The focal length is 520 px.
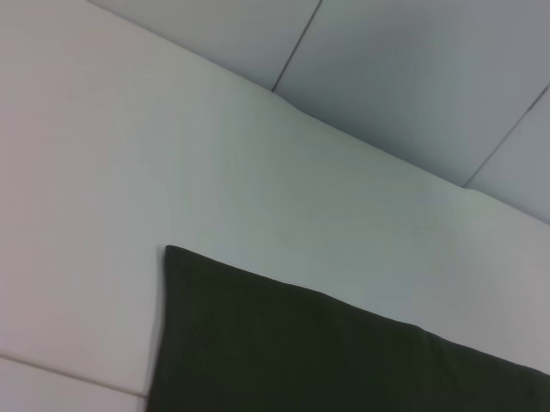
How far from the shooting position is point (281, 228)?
0.51 meters

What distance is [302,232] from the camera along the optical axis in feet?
1.72

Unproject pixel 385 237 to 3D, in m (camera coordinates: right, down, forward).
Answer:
(0.134, 0.032, 0.602)

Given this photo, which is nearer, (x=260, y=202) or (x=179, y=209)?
(x=179, y=209)

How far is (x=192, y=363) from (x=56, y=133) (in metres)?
0.25

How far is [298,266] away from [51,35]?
0.39m

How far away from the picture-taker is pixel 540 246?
0.83 m

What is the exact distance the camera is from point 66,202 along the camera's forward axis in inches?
15.63

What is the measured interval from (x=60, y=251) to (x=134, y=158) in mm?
151

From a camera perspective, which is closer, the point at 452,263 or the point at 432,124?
the point at 452,263

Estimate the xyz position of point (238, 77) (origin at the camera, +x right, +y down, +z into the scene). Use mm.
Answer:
(-46, -198, 784)

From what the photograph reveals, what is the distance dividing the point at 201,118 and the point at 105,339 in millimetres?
353

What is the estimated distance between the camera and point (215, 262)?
1.331 feet

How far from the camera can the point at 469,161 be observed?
881 mm

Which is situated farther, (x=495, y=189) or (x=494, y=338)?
(x=495, y=189)

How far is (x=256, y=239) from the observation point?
0.47 meters

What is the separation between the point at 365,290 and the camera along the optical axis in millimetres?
495
